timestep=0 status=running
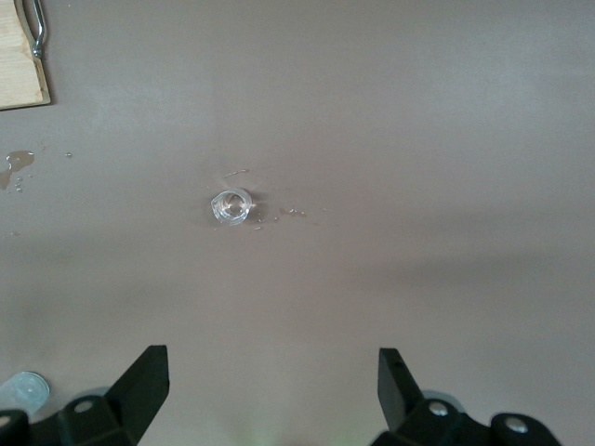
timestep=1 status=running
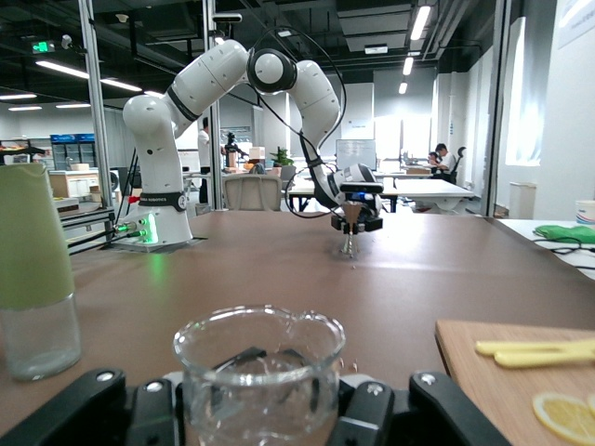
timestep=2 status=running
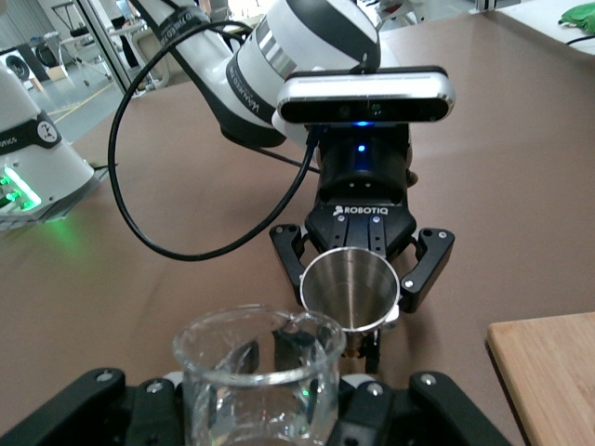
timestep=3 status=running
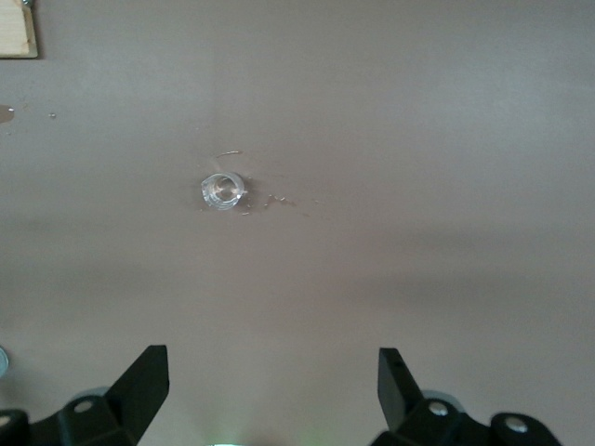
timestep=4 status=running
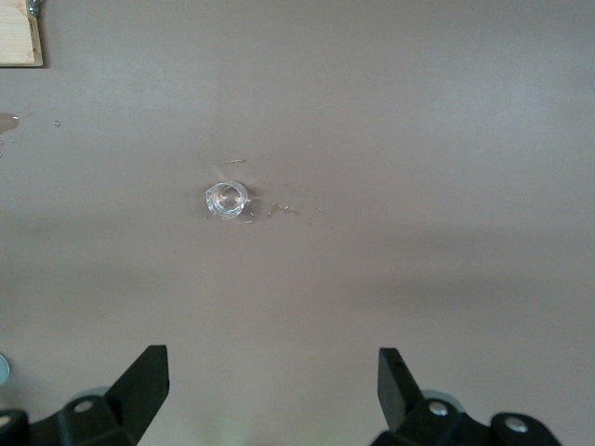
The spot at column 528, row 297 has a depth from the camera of 573 mm.
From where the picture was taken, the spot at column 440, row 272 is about 564 mm away.
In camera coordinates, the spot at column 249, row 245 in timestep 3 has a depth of 558 mm.
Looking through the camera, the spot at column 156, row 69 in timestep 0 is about 519 mm away.
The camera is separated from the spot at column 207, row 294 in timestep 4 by 570 mm.
